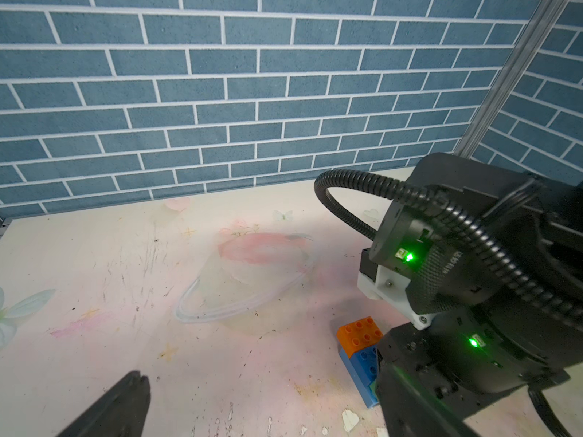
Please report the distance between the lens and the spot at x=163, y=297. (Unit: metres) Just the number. 0.343
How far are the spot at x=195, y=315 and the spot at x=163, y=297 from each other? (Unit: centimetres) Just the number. 5.8
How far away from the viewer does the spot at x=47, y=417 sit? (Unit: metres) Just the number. 0.224
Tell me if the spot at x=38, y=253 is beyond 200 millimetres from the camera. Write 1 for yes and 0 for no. 1
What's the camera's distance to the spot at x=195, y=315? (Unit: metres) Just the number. 0.331
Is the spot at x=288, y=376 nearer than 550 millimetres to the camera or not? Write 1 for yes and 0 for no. 1
